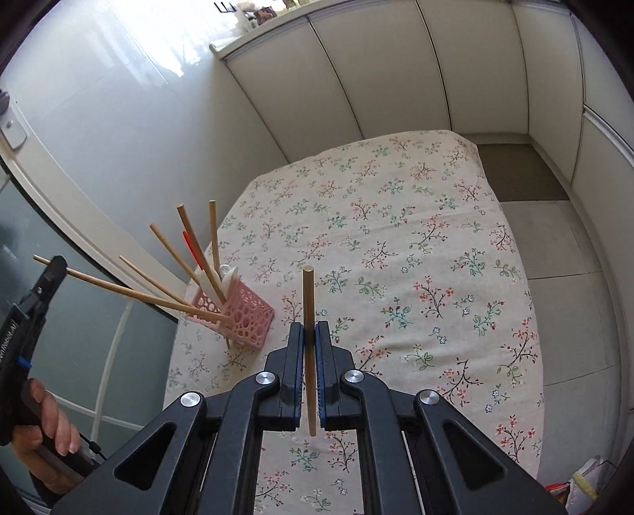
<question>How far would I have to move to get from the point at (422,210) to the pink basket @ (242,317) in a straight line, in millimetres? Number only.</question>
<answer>328</answer>
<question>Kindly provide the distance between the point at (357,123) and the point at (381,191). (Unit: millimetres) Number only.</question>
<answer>662</answer>
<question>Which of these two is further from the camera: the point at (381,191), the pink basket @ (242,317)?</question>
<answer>point at (381,191)</answer>
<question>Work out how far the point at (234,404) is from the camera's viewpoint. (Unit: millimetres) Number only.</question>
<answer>66</answer>
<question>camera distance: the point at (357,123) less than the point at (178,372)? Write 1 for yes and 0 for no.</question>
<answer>0</answer>
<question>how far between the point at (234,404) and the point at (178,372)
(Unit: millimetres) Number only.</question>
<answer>423</answer>
